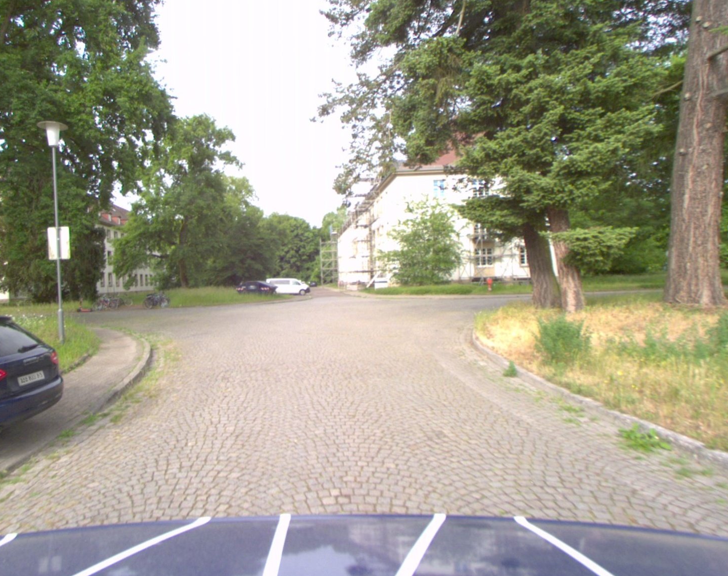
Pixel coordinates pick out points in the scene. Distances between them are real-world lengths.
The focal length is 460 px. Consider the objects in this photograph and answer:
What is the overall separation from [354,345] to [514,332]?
3.88m

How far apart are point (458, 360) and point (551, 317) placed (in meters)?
4.45

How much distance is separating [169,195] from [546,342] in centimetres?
4952

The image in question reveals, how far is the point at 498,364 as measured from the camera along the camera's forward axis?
9028 mm

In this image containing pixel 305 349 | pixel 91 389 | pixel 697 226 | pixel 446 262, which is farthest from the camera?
pixel 446 262

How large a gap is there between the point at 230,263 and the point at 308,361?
58.2 metres

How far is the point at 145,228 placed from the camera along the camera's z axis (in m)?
48.5

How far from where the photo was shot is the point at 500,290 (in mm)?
36740

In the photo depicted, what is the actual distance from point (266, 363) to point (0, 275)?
122ft

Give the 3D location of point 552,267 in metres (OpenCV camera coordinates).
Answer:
(5.27, -0.58, 14.37)

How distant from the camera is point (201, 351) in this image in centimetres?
1101

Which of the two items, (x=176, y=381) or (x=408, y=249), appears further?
(x=408, y=249)

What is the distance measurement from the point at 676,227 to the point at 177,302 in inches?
1236

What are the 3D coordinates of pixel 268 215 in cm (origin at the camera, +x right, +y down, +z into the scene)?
(-1669, -1220, 7570)

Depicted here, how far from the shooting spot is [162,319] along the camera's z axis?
21.6m

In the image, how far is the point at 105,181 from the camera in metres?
24.6

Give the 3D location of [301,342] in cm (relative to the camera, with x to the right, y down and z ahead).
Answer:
(-184, 153, 1271)

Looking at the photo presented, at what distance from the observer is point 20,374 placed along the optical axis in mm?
4230

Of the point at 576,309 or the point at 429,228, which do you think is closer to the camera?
the point at 576,309

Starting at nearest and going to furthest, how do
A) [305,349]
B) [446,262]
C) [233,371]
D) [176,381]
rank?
1. [176,381]
2. [233,371]
3. [305,349]
4. [446,262]

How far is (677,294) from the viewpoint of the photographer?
12346 mm

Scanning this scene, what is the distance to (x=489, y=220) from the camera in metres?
12.8

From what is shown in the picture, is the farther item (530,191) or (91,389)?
(530,191)
